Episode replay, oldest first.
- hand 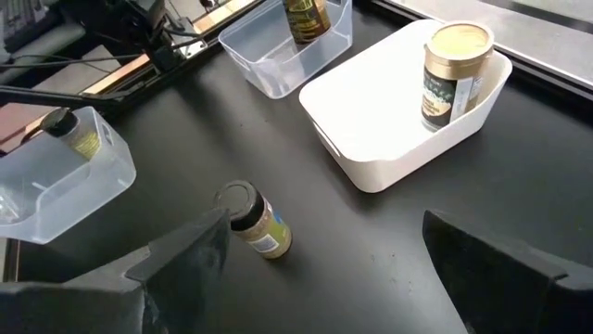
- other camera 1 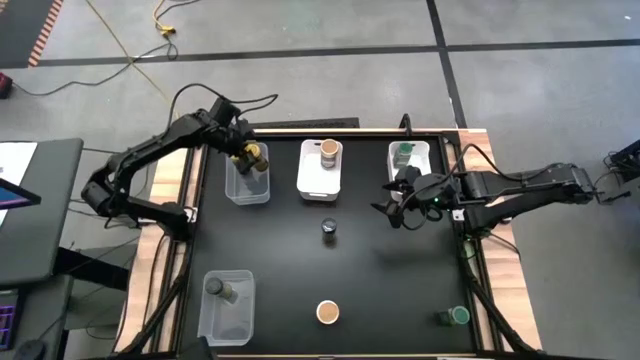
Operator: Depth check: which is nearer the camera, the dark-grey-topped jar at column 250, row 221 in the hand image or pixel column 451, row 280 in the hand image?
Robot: pixel column 451, row 280 in the hand image
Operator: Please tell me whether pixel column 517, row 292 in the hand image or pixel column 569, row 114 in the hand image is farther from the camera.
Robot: pixel column 569, row 114 in the hand image
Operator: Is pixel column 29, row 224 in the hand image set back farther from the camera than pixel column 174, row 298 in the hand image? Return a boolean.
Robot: true
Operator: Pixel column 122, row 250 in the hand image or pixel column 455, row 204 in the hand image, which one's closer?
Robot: pixel column 455, row 204 in the hand image
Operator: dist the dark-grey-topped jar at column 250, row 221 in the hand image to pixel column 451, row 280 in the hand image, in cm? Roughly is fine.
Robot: approx. 20 cm
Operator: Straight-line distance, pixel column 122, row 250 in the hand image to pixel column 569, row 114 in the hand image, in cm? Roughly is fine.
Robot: approx. 59 cm
